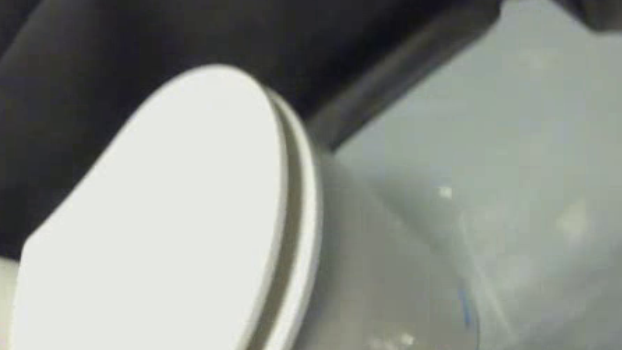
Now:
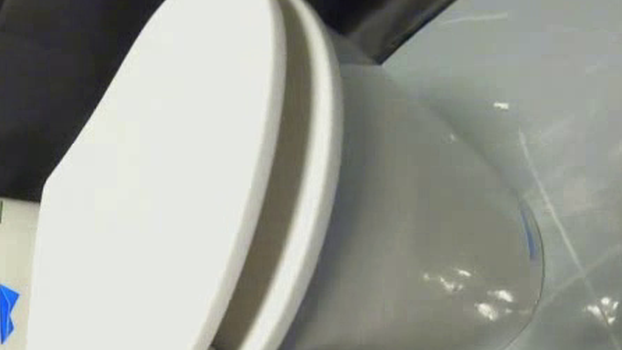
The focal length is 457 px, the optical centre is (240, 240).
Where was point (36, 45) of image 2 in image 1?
[25, 105]
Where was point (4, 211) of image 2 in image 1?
out of view
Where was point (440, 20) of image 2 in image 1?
[396, 108]
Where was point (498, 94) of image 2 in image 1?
[443, 180]
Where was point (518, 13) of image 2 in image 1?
[468, 103]
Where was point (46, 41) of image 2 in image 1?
[35, 103]
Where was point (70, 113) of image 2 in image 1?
[46, 174]
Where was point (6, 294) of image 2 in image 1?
out of view
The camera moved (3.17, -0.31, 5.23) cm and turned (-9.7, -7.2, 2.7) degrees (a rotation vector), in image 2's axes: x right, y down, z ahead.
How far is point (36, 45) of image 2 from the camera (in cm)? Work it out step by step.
Same point in image 1: (25, 105)
Lens distortion: too large to triangulate
Estimated depth ≈ 58.5 cm
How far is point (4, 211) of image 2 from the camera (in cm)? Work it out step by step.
Same point in image 1: out of view, so can't triangulate
Estimated depth ≈ 57.6 cm
